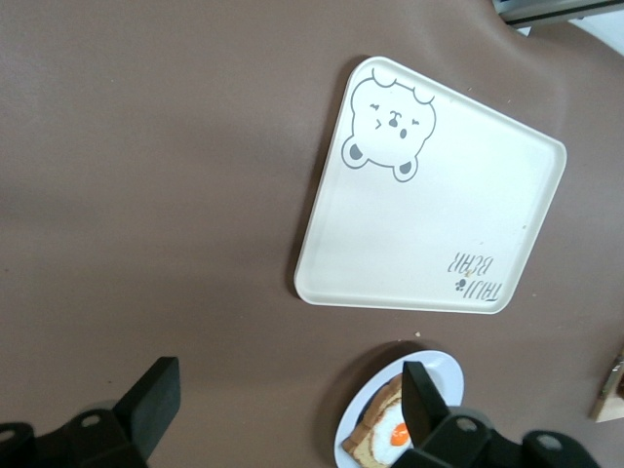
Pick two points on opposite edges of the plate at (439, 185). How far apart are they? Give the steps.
Actual span ≈ 27.0 cm
Edge pixels: (404, 308), (464, 96)
Apparent span = √((464 − 404)² + (308 − 96)²) = 220 px
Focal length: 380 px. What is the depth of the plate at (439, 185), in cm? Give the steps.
Depth = focal length × actual span ÷ apparent span = 380 × 27.0 ÷ 220 = 46.6 cm
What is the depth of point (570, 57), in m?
0.495
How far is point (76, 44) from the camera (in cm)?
27.2
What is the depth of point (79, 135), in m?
0.290
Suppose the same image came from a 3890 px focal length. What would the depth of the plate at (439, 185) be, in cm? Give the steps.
Depth = focal length × actual span ÷ apparent span = 3890 × 27.0 ÷ 220 = 477.4 cm
